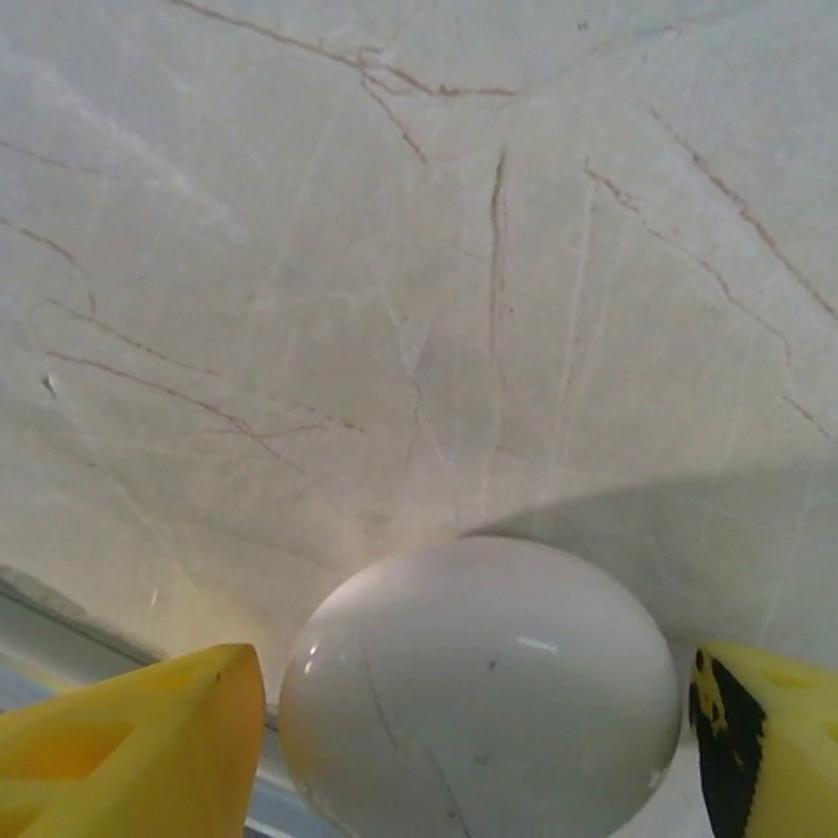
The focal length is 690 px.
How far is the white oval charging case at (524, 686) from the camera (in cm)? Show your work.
True size: about 4.8 cm
Edges: (281, 686), (678, 686)
Size in the image = 678 - 281 = 397 px
Depth = focal length * true size / size in the image = 690 * 4.8 / 397 = 8.3 cm
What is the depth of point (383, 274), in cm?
7.0
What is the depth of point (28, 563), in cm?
8.7
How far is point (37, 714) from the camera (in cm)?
7.1
